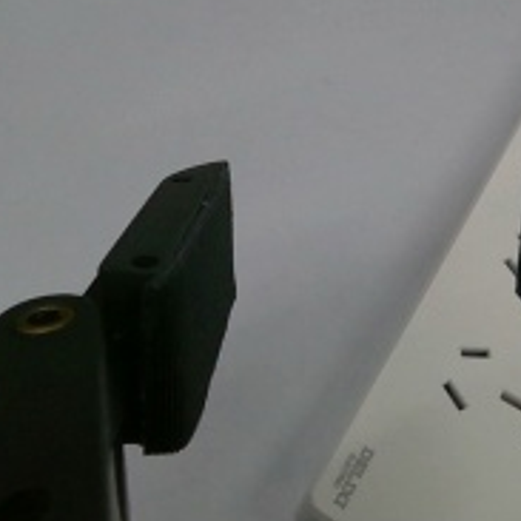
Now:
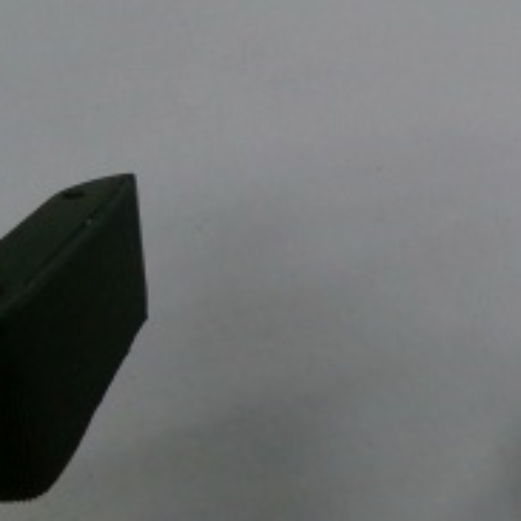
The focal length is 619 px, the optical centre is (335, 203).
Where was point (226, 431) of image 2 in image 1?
hidden
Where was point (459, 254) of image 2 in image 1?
[243, 290]
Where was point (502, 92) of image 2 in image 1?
[283, 151]
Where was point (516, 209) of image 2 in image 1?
[293, 246]
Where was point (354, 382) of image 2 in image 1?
hidden
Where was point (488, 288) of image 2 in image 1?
[267, 315]
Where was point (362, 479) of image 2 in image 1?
[157, 488]
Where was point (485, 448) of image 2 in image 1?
[263, 446]
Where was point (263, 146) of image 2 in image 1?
[74, 225]
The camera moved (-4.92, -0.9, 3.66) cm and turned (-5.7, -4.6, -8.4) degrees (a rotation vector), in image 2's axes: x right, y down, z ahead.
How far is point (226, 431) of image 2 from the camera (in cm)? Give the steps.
Same point in image 1: hidden, so can't triangulate
Depth by eye ≈ 13.8 cm
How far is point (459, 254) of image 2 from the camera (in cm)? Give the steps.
Same point in image 1: (243, 290)
Lens distortion: small
Corrected for the turn = (243, 290) rotated by (5.7, 4.6, 8.4) degrees = (287, 217)
Disparity in x = 287 - 459 = -172 px
Pixels from centre = 287 - 335 = -48 px
Depth = (focal length · move right - pixels from centre · move ahead) / disparity = (619 · (-4.92) - (-48) · 3.66) / (-172) = (-3045.48 - (-175.68)) / (-172) = -2869.8 / (-172) = 16.7 cm
